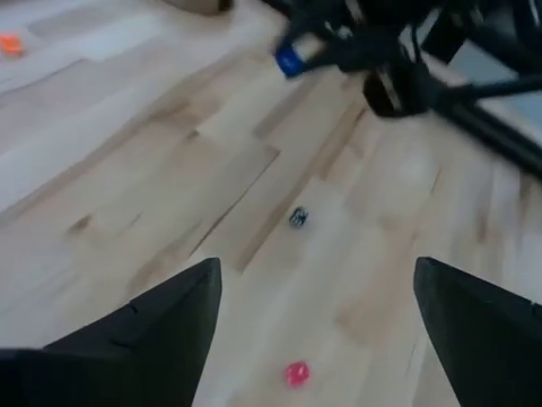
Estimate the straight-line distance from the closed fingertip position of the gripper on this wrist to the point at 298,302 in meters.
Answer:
0.216

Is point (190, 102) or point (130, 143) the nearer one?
point (130, 143)

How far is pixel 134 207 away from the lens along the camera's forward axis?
1.049ft

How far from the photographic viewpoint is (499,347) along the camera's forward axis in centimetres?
6.8

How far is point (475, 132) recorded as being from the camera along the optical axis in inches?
22.36

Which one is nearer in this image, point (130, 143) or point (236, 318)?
point (236, 318)

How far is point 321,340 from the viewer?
300 millimetres

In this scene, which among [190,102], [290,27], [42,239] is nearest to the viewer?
[290,27]

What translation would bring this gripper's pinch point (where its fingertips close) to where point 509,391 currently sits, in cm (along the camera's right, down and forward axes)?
(3.0, 1.5, -4.3)

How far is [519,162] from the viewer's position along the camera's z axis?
22.12 inches

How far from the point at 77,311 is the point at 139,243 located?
2.62 inches

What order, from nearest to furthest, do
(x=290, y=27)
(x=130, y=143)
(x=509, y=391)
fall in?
(x=509, y=391)
(x=290, y=27)
(x=130, y=143)

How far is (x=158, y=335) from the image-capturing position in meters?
0.066

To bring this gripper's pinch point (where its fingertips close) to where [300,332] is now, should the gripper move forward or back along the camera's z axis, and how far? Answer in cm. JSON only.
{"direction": "forward", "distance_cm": 19.0}

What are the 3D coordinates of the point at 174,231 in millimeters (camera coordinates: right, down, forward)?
(-83, 24, 318)

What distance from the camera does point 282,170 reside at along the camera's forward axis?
400 millimetres

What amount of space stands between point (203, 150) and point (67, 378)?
0.349m

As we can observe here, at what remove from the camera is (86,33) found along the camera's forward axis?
0.430 m

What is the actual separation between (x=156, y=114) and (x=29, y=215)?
0.158m

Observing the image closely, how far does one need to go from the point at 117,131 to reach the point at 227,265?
172 millimetres

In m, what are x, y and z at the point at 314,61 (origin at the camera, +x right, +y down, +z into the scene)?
(0.029, -0.095, 0.244)

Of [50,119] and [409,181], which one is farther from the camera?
[409,181]

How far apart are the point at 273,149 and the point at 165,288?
0.341 m

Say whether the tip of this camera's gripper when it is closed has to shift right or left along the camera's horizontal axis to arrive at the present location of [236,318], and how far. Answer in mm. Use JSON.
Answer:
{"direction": "left", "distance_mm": 42}

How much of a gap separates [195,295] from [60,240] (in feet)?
0.813

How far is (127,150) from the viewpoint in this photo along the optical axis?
35.1 centimetres

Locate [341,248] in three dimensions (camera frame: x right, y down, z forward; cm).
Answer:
(7.1, 4.4, 36.2)
